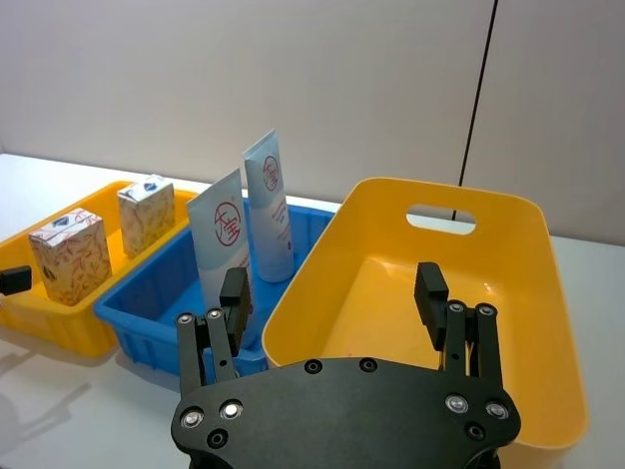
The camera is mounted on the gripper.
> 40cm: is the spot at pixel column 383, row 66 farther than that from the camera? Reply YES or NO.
YES
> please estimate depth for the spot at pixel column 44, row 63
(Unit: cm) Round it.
~70cm
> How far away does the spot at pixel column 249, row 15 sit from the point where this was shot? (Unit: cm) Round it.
~55cm
